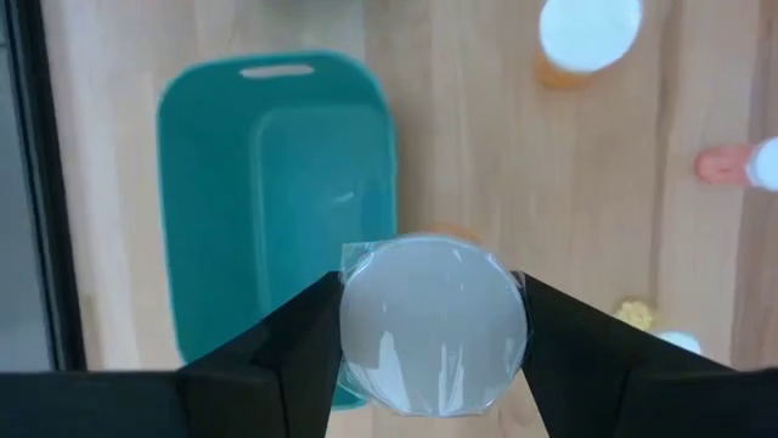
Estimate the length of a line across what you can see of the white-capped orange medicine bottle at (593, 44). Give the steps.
True size: about 4.1 cm
Edge pixels: (540, 44), (632, 44)
Size in pixels = 632 - 540 = 92 px
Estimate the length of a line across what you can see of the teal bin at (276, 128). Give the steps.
True size: about 15.1 cm
Edge pixels: (164, 213), (395, 192)
Size in pixels = sqrt((395 - 164)^2 + (213 - 192)^2) = 232 px
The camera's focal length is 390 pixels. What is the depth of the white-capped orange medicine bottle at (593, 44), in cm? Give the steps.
Distance from the camera = focal length * true size / size in pixels = 390 * 4.1 / 92 = 17.4 cm
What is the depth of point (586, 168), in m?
0.254
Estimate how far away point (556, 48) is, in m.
0.190
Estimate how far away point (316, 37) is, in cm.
28.8
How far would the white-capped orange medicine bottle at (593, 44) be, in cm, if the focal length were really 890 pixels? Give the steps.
Distance from the camera = focal length * true size / size in pixels = 890 * 4.1 / 92 = 39.7 cm
